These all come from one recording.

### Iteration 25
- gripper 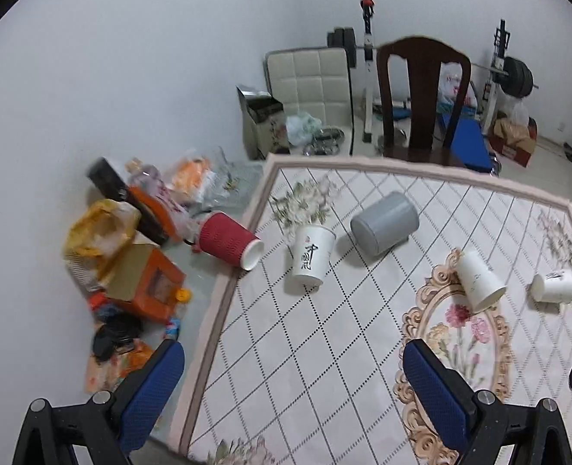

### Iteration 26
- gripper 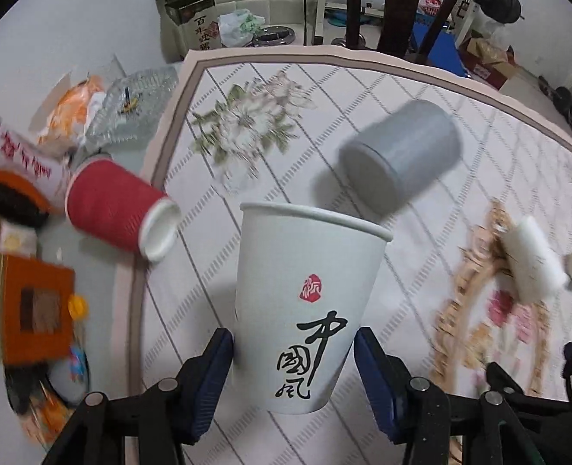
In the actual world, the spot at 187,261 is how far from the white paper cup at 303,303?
Roughly 198 mm
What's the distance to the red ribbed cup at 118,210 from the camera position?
Roughly 204 mm
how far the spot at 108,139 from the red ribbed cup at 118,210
Roughly 185 mm
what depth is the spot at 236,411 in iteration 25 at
Roughly 341 mm
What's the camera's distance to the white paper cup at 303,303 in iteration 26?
Roughly 86 mm
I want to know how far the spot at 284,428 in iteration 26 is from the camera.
Roughly 203 mm
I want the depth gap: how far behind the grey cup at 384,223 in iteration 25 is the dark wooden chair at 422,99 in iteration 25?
Roughly 527 mm
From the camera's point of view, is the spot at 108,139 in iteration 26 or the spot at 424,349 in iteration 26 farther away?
The spot at 108,139 in iteration 26
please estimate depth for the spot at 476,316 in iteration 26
Roughly 223 mm
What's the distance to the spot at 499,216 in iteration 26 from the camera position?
Roughly 254 mm
